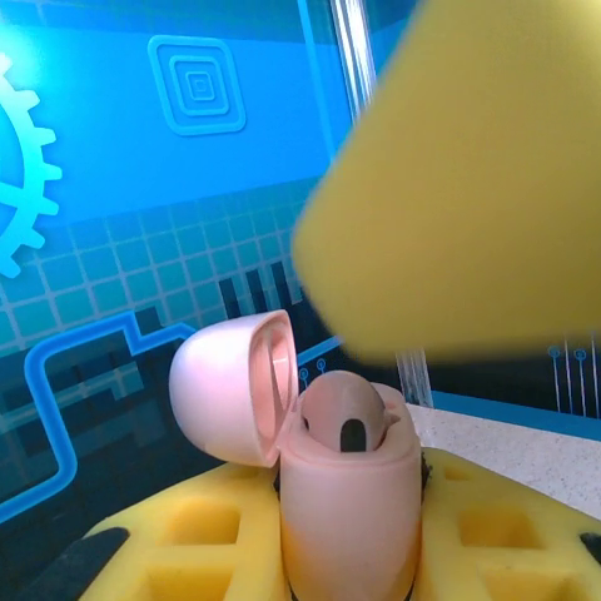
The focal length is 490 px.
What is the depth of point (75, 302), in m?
0.508
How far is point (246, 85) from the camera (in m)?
0.652
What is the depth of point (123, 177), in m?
0.542
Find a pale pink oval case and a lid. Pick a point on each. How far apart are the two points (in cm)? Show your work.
Pale pink oval case: at (343, 443), depth ≈ 6.5 cm
Lid: at (236, 369), depth ≈ 6.7 cm
Offset across the image ≈ 1.8 cm
Depth offset = 6.7 - 6.5 = 0.2 cm
Total distance = √(offset across the image² + depth offset²) = √(1.8² + 0.2²) = 1.8 cm
